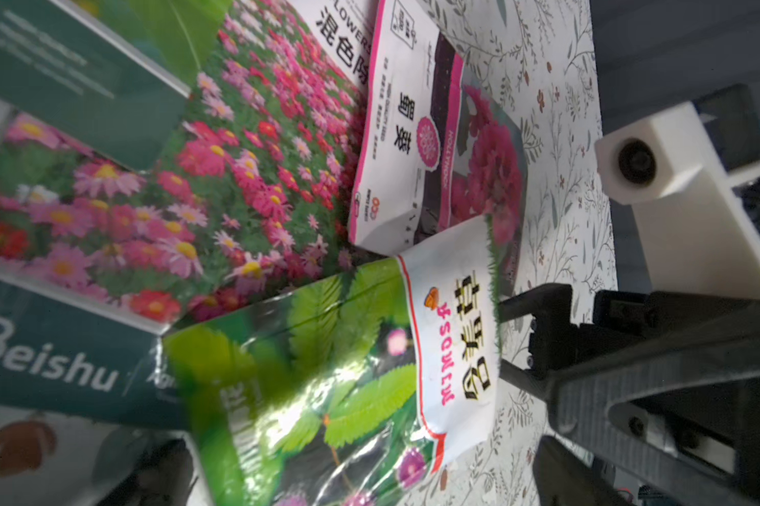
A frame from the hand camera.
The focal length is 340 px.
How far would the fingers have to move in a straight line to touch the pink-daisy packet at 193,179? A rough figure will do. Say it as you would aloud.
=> nine centimetres
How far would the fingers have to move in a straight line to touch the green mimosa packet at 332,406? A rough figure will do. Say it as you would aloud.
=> two centimetres
